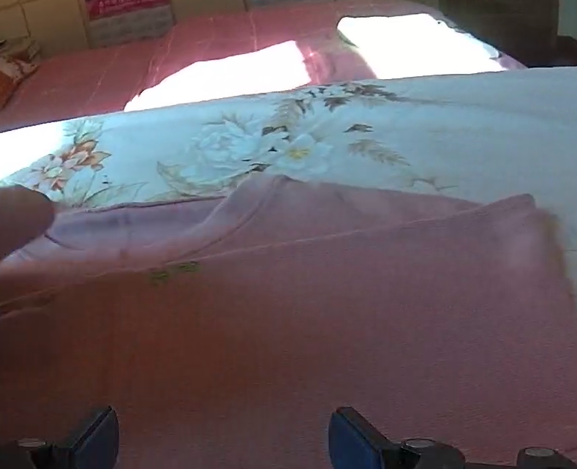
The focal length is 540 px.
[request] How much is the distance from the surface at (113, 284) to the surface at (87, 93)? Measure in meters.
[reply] 1.41 meters
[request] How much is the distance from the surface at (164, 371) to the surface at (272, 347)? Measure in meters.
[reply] 0.05 meters
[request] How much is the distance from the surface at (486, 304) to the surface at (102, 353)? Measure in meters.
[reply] 0.20 meters
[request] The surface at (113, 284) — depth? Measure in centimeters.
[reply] I'd estimate 30 centimeters.
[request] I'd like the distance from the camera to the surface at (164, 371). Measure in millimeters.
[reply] 246 millimeters.
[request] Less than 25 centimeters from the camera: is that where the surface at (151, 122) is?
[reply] Nope
